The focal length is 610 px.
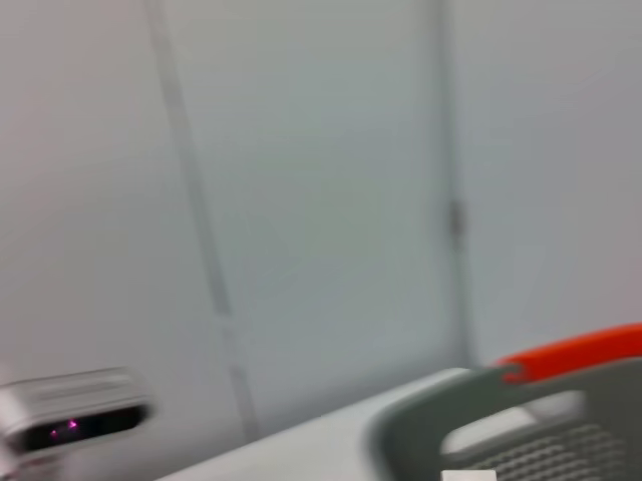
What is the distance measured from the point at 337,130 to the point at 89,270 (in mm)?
300

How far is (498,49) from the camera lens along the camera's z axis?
623mm

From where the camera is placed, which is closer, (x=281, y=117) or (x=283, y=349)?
(x=281, y=117)

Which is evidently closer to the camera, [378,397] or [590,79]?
[590,79]

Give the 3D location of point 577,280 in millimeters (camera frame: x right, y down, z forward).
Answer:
(295, 44, 720)

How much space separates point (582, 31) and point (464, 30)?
0.376 ft

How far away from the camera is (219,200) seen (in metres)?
0.651

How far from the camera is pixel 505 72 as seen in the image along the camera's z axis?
63.2cm

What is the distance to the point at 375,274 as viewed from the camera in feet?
2.390

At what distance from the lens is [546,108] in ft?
2.123

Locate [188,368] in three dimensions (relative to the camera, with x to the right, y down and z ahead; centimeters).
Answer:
(-16.1, 14.5, 70.6)

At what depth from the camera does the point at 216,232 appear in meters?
0.662

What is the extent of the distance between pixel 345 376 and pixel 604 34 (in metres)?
0.480

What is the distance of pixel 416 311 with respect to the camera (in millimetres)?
761

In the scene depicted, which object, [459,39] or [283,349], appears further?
[283,349]

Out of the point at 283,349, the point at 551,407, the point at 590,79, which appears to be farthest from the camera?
the point at 283,349

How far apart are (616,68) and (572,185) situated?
0.424 ft

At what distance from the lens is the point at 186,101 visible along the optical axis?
1.995 feet

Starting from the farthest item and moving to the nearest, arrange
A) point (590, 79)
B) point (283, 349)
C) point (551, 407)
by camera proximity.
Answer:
point (283, 349) → point (590, 79) → point (551, 407)

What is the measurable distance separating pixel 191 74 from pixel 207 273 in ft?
0.697

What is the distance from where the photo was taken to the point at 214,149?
0.631 m

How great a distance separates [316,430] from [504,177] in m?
0.371

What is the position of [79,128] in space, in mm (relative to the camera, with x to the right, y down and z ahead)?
(-240, -111, 595)
